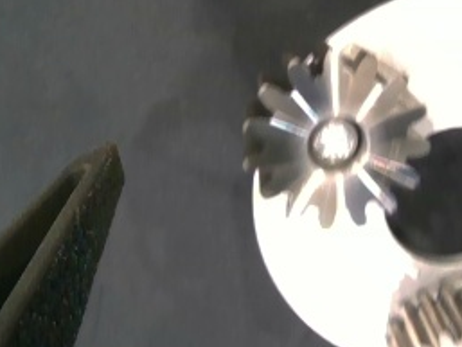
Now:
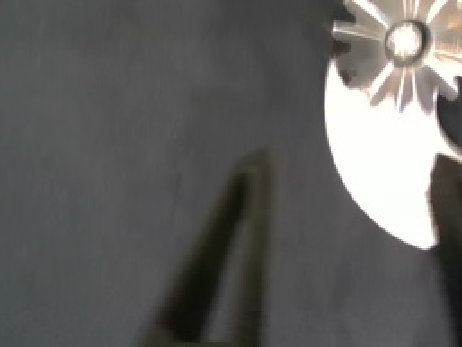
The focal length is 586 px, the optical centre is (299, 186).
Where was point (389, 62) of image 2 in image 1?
[316, 166]
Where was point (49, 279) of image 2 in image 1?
out of view
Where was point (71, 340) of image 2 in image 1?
out of view
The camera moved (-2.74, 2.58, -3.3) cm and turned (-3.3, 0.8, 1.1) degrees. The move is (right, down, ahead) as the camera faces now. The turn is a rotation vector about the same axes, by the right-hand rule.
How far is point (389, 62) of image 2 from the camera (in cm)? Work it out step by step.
Same point in image 1: (316, 166)
Lens distortion: small
Without the rotation = (316, 166) rotated by (3.3, -0.8, -1.1) degrees = (307, 132)
Shift in x = 307 - 389 = -82 px
Pixels from centre = 307 - 299 = 8 px
Depth = (focal length · move right - pixels from centre · move ahead) / shift = (586 · (-2.74) - 8 · (-3.3)) / (-82) = (-1605.64 - (-26.4)) / (-82) = -1579.24 / (-82) = 19.3 cm
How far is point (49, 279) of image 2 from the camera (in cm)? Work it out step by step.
Same point in image 1: out of view, so can't triangulate
Estimated depth ≈ 25.7 cm
